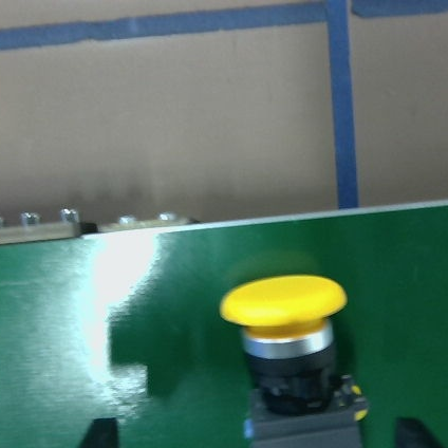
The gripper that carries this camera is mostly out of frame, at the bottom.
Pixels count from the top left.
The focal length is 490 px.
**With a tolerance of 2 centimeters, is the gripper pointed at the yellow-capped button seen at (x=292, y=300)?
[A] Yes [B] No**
[B] No

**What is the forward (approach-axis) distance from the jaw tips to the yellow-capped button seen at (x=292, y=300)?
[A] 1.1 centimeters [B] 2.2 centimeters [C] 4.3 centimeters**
[A] 1.1 centimeters

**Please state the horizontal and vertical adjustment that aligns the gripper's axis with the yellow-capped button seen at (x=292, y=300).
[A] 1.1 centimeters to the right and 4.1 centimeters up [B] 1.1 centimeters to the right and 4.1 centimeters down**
[A] 1.1 centimeters to the right and 4.1 centimeters up

